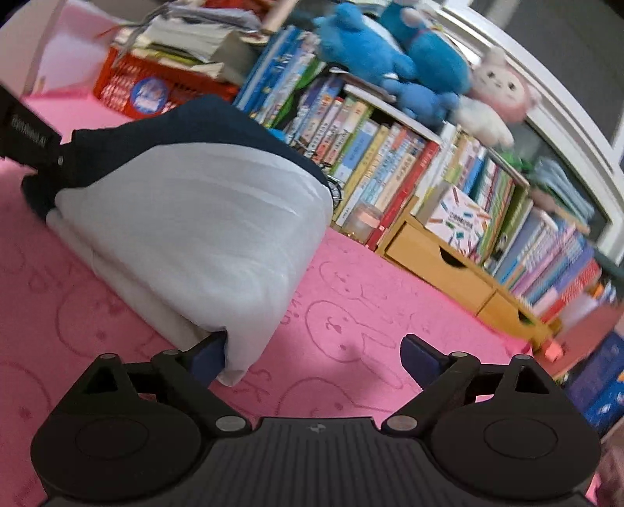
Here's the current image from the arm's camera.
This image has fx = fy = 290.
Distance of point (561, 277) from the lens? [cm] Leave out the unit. 49.9
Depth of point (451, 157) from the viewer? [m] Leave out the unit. 0.488
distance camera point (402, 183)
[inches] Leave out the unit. 19.1
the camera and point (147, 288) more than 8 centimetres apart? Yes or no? yes
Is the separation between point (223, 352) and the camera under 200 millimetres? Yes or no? yes
